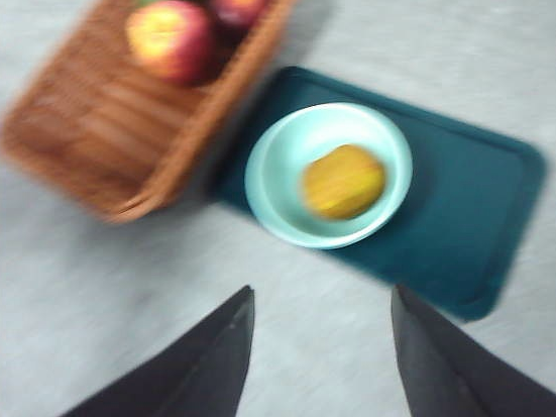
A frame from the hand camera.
1. is the gripper right of the plate @ (474, 212)?
no
2. If I jog the gripper right, will it be heading toward the brown fruit?
yes
3. Does the bowl @ (283, 167) sit left of your fingertips?
yes
